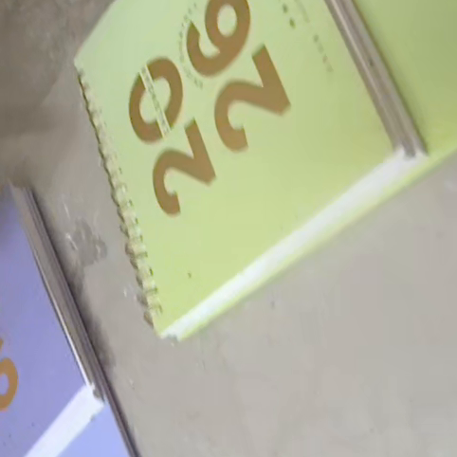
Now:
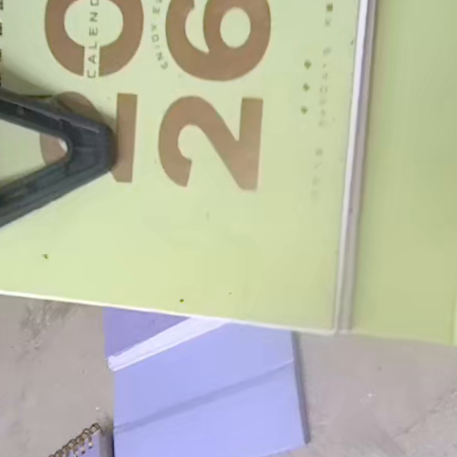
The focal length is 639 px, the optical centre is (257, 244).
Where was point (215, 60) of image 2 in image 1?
moved
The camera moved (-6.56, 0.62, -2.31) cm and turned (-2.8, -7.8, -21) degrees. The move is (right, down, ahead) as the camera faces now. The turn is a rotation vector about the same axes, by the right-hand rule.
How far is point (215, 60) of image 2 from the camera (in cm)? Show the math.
In image 1: it moved, so can't triangulate
Estimated depth ≈ 21.9 cm
